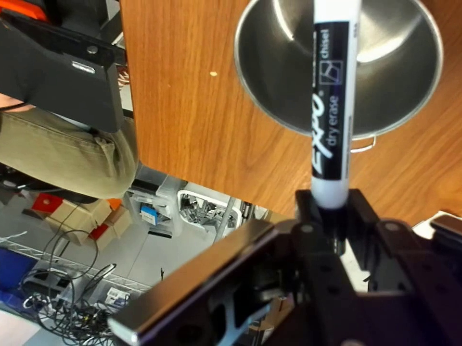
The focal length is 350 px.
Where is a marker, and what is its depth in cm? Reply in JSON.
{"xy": [332, 184], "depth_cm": 15.1}
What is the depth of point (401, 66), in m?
0.202
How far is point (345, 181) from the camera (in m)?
0.152
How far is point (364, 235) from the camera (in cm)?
13.7
